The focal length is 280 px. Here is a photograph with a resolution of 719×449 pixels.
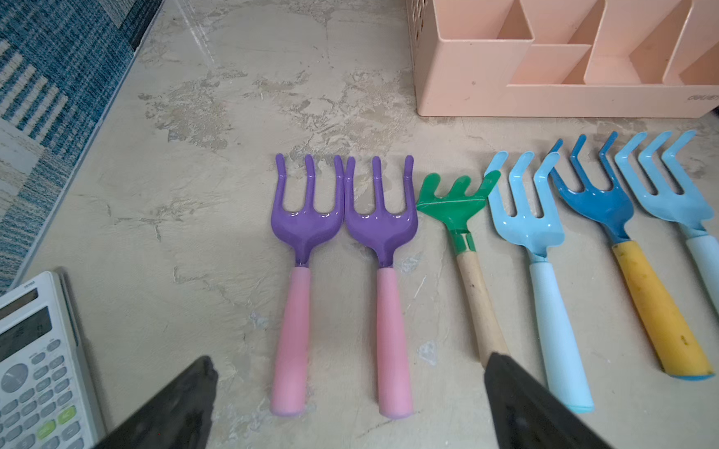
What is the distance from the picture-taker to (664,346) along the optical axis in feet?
0.734

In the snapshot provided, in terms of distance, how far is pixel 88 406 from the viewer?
8.22 inches

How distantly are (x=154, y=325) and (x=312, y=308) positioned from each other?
5.41 inches

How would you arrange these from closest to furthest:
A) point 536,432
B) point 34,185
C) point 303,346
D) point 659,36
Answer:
1. point 536,432
2. point 303,346
3. point 659,36
4. point 34,185

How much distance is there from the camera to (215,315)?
0.245 meters

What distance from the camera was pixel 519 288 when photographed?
253 millimetres

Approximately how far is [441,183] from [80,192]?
0.386m

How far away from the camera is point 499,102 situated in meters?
0.300

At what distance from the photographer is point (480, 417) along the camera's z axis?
217 millimetres

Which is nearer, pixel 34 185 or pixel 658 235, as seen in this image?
pixel 658 235

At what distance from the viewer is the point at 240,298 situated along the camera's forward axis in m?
0.250

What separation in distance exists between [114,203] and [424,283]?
0.325 meters

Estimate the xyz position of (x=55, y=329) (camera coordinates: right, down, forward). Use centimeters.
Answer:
(-25.0, 8.1, 22.7)

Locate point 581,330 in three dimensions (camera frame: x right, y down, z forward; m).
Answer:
(0.190, 0.084, 0.241)

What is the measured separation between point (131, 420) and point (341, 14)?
476 millimetres

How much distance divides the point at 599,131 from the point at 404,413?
35.2cm

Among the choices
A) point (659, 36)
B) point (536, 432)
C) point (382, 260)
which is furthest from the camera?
point (659, 36)

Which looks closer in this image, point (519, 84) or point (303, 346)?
point (303, 346)

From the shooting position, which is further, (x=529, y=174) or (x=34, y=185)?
(x=34, y=185)

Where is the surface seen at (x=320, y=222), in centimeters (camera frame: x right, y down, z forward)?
(-3.9, -0.2, 27.1)

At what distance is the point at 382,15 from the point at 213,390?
1.527 feet

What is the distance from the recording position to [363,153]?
0.309 metres

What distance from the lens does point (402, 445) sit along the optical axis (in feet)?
0.690
